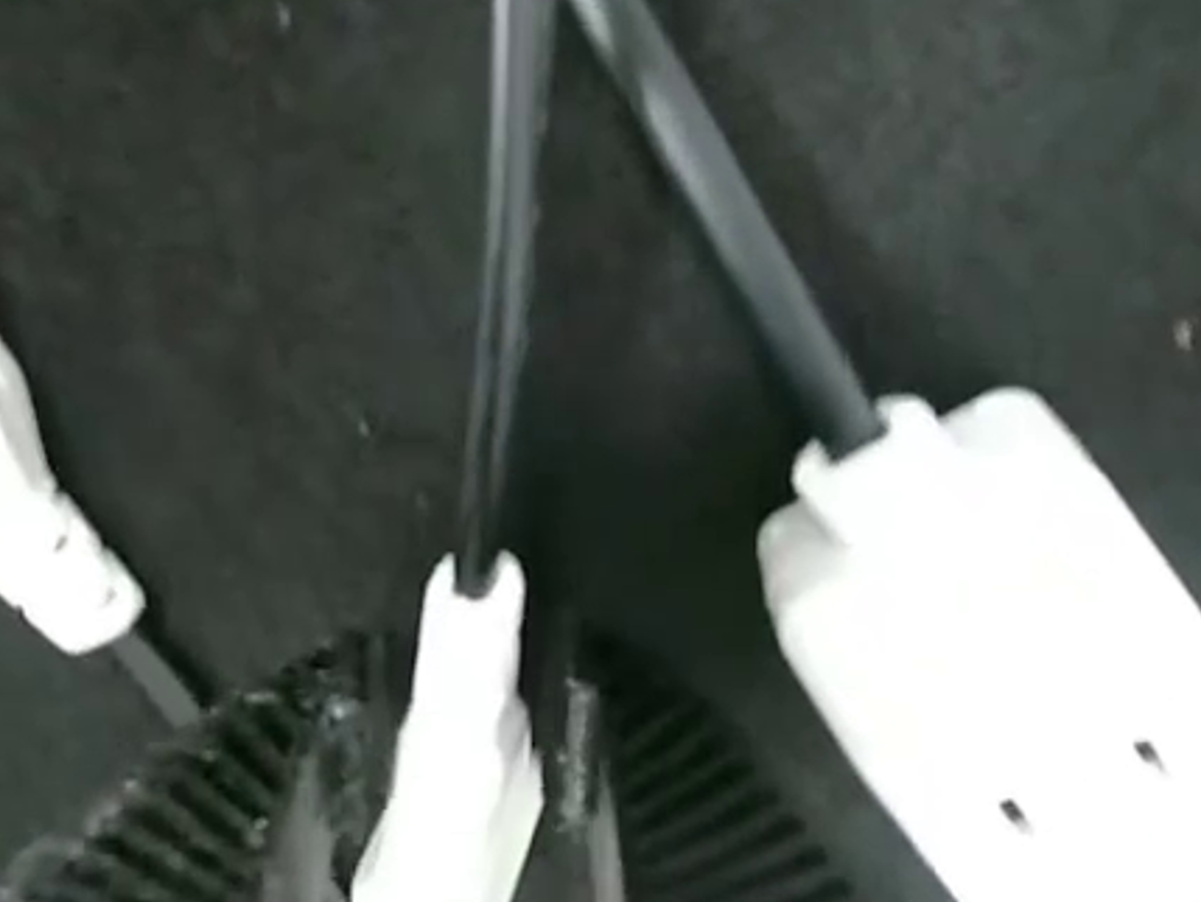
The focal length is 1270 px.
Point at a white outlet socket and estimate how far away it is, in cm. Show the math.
Location: (1034, 676)
Edge pixels: (863, 778), (1179, 581)
Size in pixels = sqrt((1179 - 863)^2 + (778 - 581)^2) = 372 px
Real size ≈ 3.0 cm
Depth = focal length * real size / size in pixels = 1270 * 3.0 / 372 = 10.2 cm
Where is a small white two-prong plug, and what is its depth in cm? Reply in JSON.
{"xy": [452, 788], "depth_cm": 11.5}
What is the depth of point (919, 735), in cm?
10.7
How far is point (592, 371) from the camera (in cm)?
10.9
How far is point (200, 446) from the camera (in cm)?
11.5
